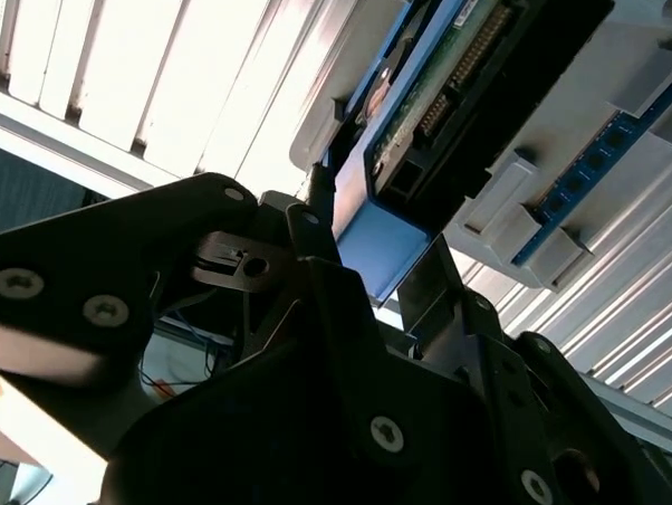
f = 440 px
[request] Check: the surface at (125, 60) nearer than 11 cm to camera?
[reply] No
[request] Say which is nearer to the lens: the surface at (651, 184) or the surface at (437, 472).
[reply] surface at (437, 472)
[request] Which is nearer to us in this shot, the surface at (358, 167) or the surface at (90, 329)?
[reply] surface at (90, 329)
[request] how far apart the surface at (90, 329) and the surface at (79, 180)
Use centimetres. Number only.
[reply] 25.9
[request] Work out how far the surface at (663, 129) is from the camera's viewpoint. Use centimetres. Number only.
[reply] 25.1
